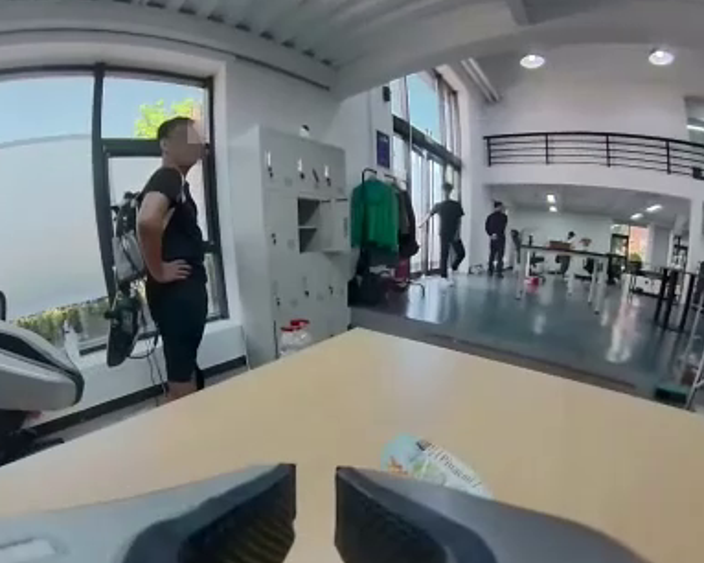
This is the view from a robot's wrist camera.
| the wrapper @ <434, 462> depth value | 0.8 feet |
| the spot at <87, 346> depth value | 4.7 feet |
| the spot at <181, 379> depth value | 3.6 feet |
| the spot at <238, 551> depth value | 0.2 feet |
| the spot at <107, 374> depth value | 4.7 feet |
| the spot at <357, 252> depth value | 9.9 feet |
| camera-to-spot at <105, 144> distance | 4.7 feet |
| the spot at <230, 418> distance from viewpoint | 1.3 feet |
